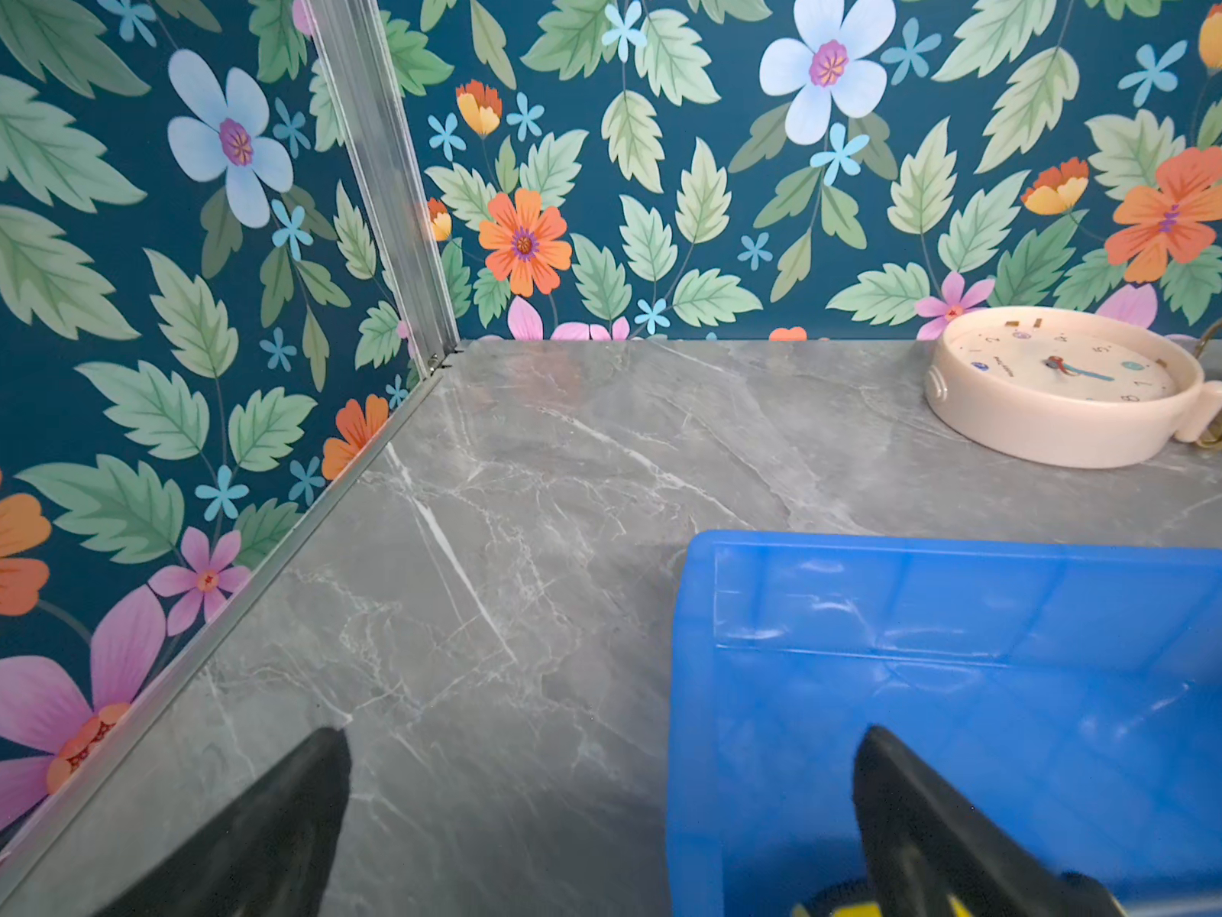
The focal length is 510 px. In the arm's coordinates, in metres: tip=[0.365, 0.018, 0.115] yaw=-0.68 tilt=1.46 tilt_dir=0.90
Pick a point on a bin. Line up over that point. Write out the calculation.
Bin: pixel (1012, 604)
Spot straight below the gripper: below the image
Offset right in the image ≈ 0.144 m
Offset up in the image ≈ 0.074 m
Image right, in the arm's axes = (cos(yaw), sin(yaw)) = (cos(-0.68), sin(-0.68)) = (0.778, -0.629)
Image up, in the arm's axes = (-sin(yaw), cos(yaw)) = (0.629, 0.778)
Move = offset right · image right + offset up · image up = 0.144 · (0.778, -0.629) + 0.074 · (0.629, 0.778) = (0.159, -0.033) m
Target = tip + move = (0.365, 0.018) + (0.159, -0.033) = (0.524, -0.015) m
Length of the move = √(0.159² + (-0.033)²) = 0.162 m
Lined up to begin with (within 0.02 m)? 0.162 ≥ 0.02, so no
